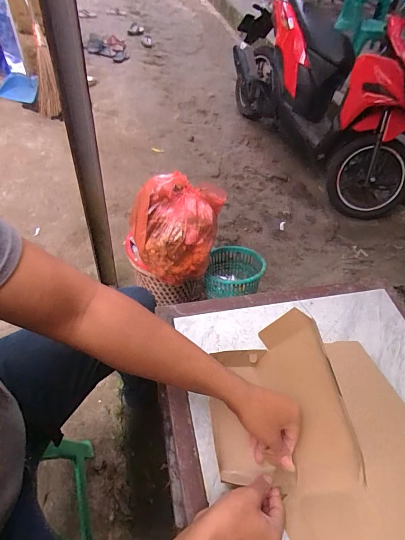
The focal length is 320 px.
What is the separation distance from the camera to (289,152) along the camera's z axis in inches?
86.58

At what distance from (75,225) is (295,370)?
5.106 ft

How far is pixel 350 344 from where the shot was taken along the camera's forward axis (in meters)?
0.625

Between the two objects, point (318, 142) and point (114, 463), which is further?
point (318, 142)

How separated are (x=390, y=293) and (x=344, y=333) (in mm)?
184

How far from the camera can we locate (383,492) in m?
0.484

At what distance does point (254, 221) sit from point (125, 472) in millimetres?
1403

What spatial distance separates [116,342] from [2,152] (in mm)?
2172

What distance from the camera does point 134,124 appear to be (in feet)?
8.182

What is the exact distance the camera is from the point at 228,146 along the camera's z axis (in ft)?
7.792

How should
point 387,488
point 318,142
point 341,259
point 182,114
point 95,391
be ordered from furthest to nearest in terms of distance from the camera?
point 182,114 > point 318,142 > point 341,259 > point 95,391 > point 387,488

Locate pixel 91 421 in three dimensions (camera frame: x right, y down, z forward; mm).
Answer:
(-385, 527, 1080)

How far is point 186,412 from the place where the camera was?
0.539 meters

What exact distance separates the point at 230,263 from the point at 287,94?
139.4 centimetres

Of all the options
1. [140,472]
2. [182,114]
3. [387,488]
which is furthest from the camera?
[182,114]

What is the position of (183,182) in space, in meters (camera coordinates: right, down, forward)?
(-0.066, -0.302, 1.113)

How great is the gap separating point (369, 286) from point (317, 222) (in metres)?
1.295

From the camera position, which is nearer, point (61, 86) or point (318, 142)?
point (61, 86)

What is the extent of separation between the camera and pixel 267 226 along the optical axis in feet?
6.106

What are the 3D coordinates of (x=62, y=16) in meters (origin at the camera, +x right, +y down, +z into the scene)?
(-0.323, -0.581, 0.754)

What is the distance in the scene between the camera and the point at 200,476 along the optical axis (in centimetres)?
48.0

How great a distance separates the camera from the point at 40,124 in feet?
7.374

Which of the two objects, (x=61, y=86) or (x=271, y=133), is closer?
(x=61, y=86)
